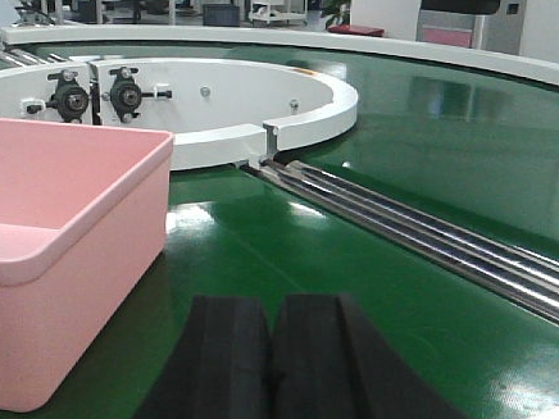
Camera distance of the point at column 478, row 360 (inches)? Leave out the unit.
16.5
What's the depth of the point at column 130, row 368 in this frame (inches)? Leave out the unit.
15.8
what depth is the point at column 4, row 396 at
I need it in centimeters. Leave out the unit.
35.6
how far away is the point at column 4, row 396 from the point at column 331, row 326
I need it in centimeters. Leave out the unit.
30.8
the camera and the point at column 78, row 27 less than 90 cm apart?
no
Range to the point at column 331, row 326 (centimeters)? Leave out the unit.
10.7
